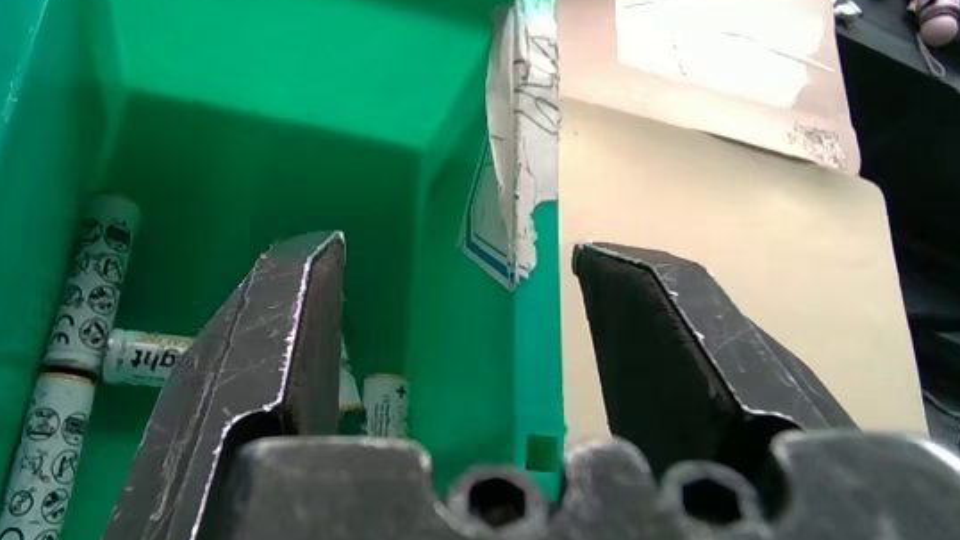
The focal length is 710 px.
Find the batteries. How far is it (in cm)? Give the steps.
Pixel: (66, 416)
Endpoints: (9, 476), (70, 492)
Span in the image = sqrt((70 - 9)^2 + (492 - 476)^2) = 63 px
Actual span ≈ 1.3 cm
Depth = focal length * actual span / span in the image = 710 * 1.3 / 63 = 14.7 cm
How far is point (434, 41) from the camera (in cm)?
17.6
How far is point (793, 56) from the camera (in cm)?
31.9
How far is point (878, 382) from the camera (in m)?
0.256
